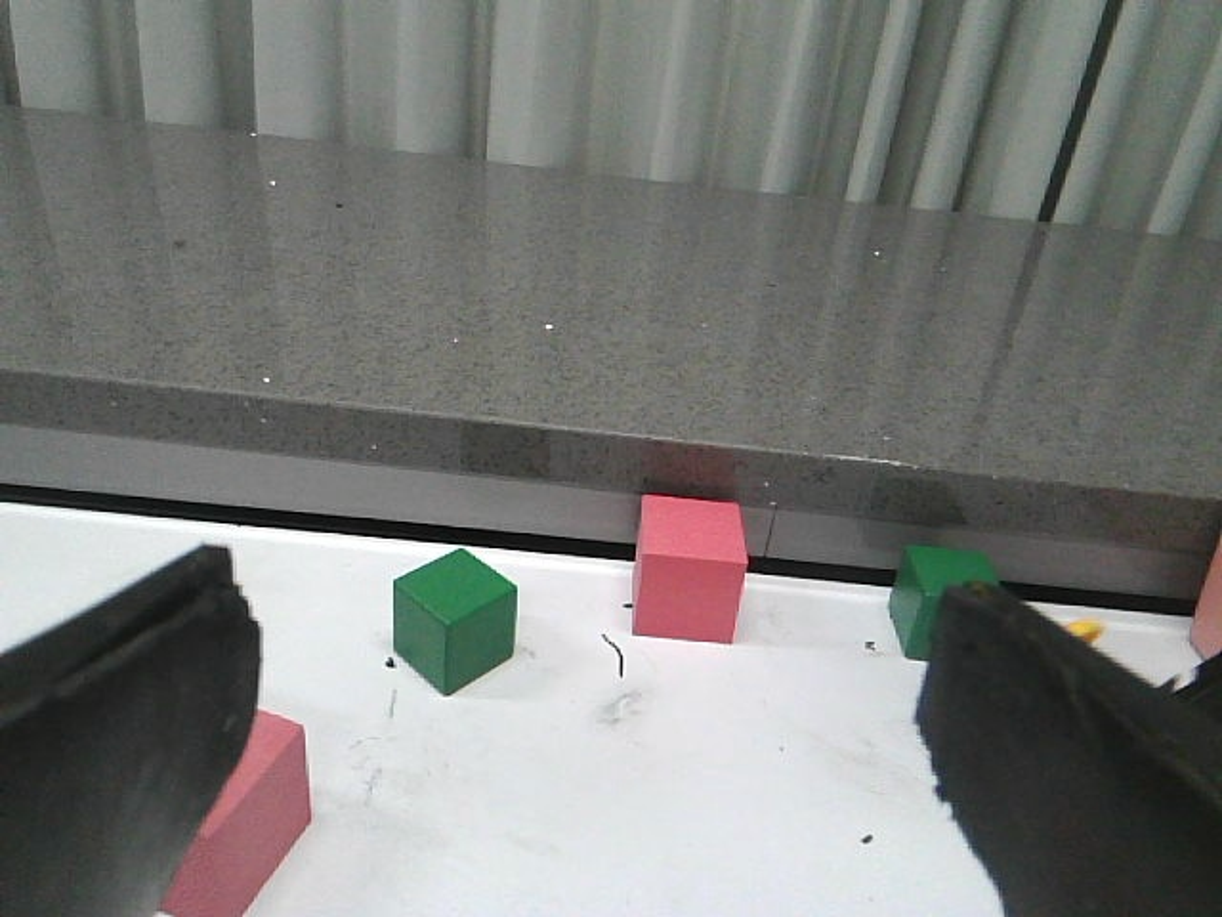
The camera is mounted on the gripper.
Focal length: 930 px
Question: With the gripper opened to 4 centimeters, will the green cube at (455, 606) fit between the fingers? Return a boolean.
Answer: false

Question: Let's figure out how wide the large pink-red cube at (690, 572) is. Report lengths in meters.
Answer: 0.059 meters

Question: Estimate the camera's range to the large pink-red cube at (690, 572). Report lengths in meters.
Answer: 0.522 meters

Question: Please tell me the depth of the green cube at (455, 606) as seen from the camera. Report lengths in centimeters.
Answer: 48.0 centimeters

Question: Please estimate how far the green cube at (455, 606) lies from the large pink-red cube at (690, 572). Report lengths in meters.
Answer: 0.131 meters

